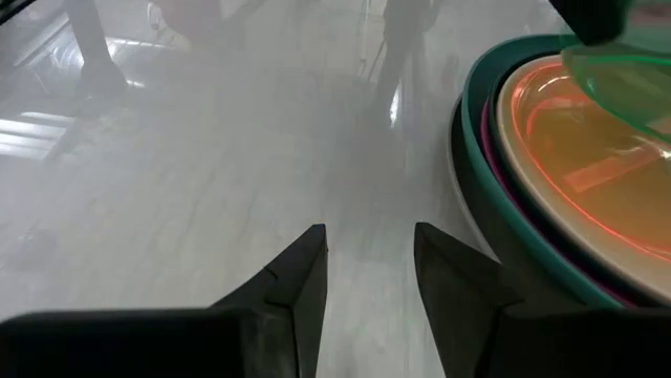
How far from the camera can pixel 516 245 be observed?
171 mm

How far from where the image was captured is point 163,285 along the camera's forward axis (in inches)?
6.65

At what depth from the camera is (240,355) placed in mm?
37

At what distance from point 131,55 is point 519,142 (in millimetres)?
291

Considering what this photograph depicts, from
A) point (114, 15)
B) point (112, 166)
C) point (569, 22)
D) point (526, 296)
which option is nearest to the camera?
point (526, 296)

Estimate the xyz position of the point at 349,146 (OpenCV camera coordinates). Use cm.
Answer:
(1.0, -2.9, 23.9)

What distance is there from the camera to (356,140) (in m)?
0.24

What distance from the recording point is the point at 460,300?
0.07 m

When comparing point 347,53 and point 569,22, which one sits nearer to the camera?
point 569,22

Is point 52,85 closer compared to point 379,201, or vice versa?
point 379,201

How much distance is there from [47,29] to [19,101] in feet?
0.29

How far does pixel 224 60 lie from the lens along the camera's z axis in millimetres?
281

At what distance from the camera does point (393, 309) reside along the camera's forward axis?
175 millimetres

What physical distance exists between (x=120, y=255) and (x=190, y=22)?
9.01 inches

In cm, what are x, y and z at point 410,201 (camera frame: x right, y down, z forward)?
(4.8, 0.8, 21.7)

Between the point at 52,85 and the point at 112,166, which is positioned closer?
the point at 112,166

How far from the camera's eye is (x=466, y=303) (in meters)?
0.07

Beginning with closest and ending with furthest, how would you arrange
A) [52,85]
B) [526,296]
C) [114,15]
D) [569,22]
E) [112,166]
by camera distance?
[526,296] → [569,22] → [112,166] → [52,85] → [114,15]

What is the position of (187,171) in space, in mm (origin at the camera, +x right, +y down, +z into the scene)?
(-92, -10, 211)

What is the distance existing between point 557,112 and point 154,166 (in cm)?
26.2

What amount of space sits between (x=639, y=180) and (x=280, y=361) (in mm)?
250

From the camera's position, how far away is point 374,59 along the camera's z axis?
1.001 feet

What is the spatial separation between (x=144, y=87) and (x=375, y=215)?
0.639 feet
